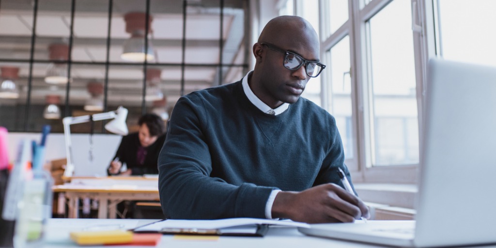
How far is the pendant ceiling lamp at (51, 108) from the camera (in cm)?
695.7
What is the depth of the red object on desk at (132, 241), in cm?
64.7
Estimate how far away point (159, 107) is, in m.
7.117
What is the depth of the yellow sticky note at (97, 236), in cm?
63.6
